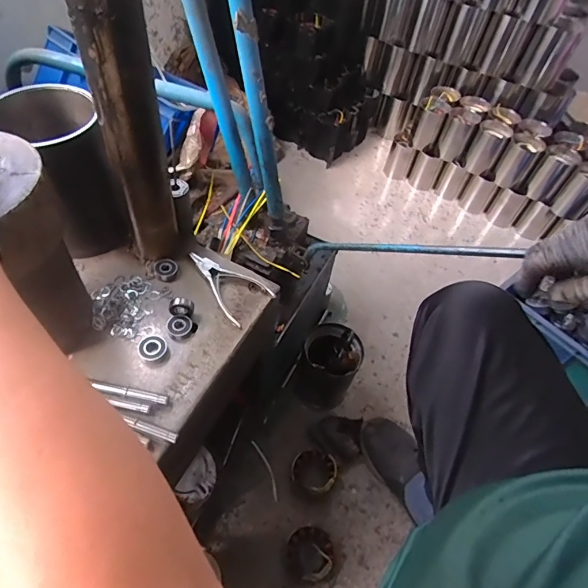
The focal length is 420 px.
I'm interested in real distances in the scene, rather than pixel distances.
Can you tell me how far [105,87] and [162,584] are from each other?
399mm

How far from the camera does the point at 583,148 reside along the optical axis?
1.190m

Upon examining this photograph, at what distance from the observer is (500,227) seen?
4.416ft

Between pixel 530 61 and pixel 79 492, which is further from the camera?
pixel 530 61

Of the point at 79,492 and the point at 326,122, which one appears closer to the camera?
the point at 79,492

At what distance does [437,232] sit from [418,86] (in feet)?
1.745

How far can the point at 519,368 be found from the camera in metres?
0.499

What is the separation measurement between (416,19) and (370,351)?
3.516ft

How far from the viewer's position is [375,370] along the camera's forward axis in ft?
3.295

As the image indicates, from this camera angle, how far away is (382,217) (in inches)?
52.06

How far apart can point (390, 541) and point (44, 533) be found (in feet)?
2.636

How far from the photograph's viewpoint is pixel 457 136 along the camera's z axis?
124.8cm

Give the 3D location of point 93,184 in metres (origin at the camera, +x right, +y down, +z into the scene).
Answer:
(-0.265, -0.145, 0.531)

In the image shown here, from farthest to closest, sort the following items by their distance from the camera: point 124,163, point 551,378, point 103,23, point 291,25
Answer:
1. point 291,25
2. point 551,378
3. point 124,163
4. point 103,23

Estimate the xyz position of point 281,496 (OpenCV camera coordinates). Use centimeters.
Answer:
(-2.6, 38.3, 81.6)

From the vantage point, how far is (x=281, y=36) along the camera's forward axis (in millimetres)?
1324

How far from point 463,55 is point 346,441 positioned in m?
1.269

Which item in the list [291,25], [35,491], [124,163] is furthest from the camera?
[291,25]

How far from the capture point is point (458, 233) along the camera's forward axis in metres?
1.285

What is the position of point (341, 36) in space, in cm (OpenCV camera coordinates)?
(15.0, -83.3, 133.9)

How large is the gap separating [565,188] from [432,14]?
0.662 metres

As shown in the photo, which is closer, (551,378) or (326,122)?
(551,378)

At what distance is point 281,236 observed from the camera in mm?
738
